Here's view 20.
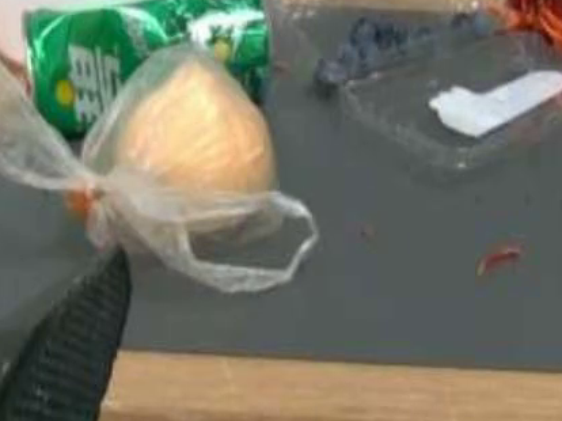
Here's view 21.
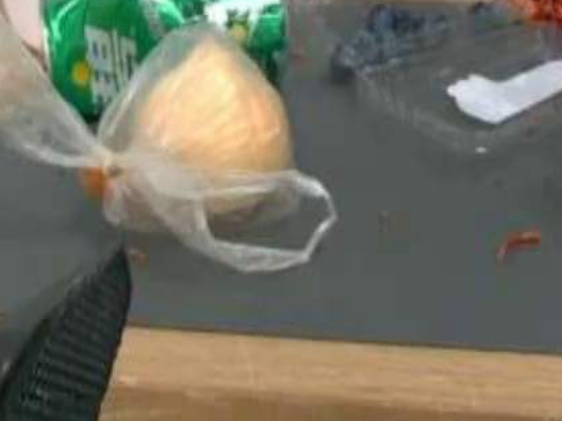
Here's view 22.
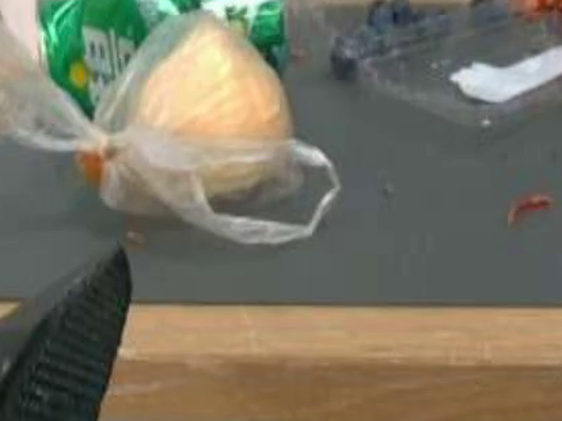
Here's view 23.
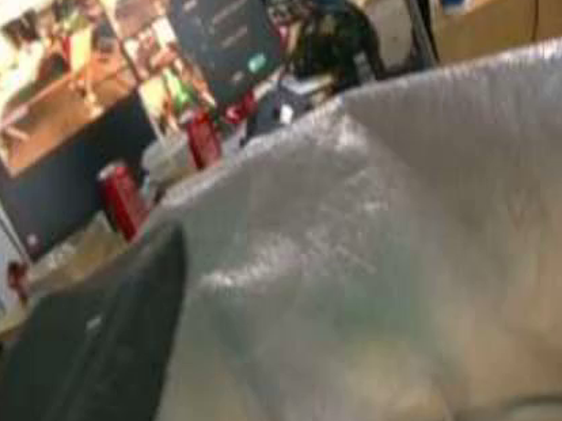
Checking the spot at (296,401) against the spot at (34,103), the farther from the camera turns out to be the spot at (34,103).
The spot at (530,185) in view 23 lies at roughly 32.0cm from the camera.
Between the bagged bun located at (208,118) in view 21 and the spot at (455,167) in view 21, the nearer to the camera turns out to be the bagged bun located at (208,118) in view 21.
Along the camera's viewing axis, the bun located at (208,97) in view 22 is 29.8cm out.
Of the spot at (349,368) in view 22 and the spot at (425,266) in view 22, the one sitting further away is the spot at (425,266) in view 22.
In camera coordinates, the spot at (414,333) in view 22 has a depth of 23.1cm.
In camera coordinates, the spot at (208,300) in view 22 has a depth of 25.6cm.
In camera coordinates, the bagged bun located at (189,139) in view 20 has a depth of 30.6cm.
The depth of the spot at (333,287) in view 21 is 28.2cm.
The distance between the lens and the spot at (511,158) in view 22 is 33.1cm.
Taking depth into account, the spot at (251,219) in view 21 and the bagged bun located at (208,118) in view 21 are 4.0cm apart.
